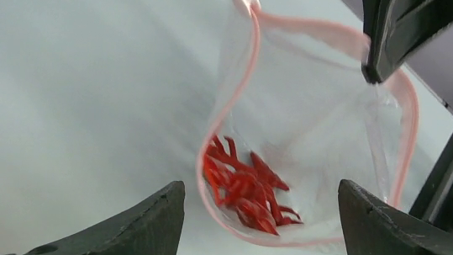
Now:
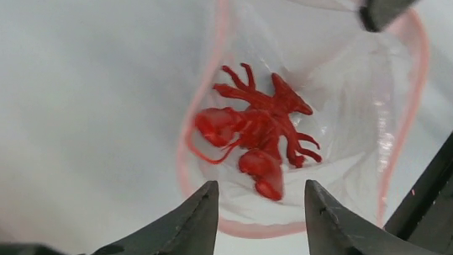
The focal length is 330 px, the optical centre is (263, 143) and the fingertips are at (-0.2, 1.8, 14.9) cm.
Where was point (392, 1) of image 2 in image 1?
[387, 60]
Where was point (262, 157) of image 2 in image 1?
[257, 205]
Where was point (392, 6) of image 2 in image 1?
[388, 64]
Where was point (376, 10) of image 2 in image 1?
[377, 66]
